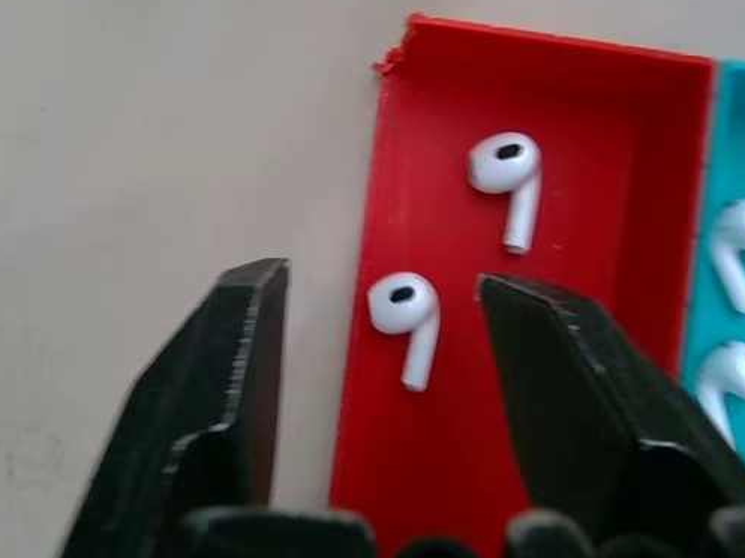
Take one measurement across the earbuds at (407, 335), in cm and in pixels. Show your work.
True size ≈ 2.8 cm
Edges: (399, 274), (415, 390)
Size in the image = √((415 − 399)² + (390 − 274)²) = 117 px
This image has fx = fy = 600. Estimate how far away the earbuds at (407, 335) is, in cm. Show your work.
Depth = focal length × true size ÷ size in the image = 600 × 2.8 ÷ 117 = 14.4 cm
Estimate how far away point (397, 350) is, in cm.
14.9
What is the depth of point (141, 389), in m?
0.067
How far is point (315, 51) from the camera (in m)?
0.146
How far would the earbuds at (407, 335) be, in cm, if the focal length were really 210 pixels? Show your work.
Depth = focal length × true size ÷ size in the image = 210 × 2.8 ÷ 117 = 5.0 cm
